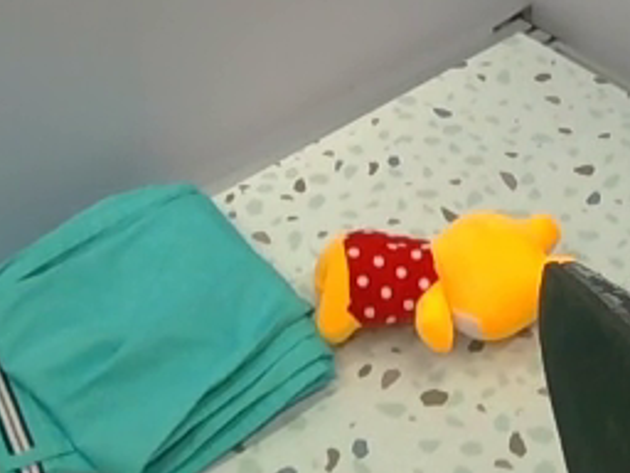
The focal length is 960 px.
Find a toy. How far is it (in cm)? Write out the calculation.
Position in the image: (473, 277)
Opposite edges: (438, 235), (438, 351)
Size in pixels = 351 - 235 = 116 px
Actual size: about 9.1 cm
Distance from the camera = focal length * actual size / size in pixels = 960 * 9.1 / 116 = 75.3 cm
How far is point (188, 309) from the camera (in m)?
0.755
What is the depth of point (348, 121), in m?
0.996
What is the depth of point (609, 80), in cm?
102.2
